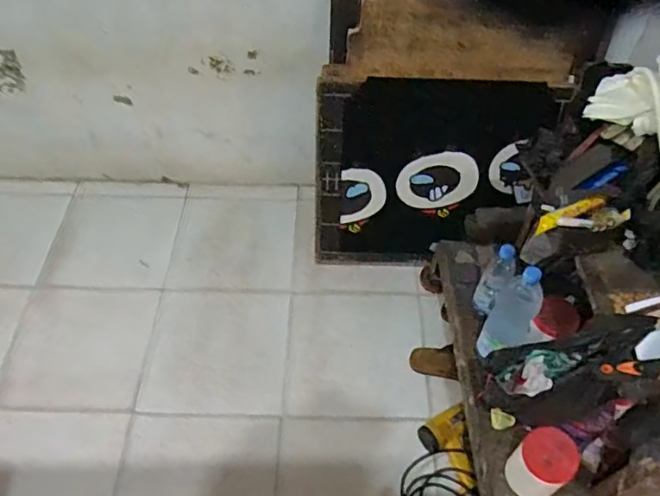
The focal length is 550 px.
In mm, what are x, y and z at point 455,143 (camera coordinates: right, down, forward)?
(381, -316, 1661)

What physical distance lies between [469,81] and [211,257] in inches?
38.07

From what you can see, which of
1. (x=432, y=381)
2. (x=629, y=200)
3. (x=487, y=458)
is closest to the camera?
(x=629, y=200)

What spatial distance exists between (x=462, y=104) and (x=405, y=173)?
25.7cm

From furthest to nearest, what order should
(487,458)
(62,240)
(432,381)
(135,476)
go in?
(62,240), (432,381), (135,476), (487,458)

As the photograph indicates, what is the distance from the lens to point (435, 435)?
1.438m

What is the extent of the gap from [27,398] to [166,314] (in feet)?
1.403

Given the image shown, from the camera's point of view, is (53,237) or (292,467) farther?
(53,237)

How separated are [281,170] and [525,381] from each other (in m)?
1.232

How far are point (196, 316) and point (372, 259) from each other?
58.5cm

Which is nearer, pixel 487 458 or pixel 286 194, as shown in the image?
pixel 487 458

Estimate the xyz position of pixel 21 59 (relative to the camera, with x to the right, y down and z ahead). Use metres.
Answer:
(-0.927, -0.565, 1.662)

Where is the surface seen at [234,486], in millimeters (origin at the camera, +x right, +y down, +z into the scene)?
(-248, 617, 1421)

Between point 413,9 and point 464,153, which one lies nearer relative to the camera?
point 413,9

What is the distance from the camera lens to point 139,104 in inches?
71.50

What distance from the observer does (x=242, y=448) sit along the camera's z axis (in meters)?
1.473

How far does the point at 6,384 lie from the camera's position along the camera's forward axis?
1.526 meters

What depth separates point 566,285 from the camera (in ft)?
4.259

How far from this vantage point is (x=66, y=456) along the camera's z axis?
1423 millimetres

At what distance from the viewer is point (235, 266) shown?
1783mm

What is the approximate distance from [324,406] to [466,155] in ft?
2.762

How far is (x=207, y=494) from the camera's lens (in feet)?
4.612

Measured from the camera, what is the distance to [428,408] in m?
1.545
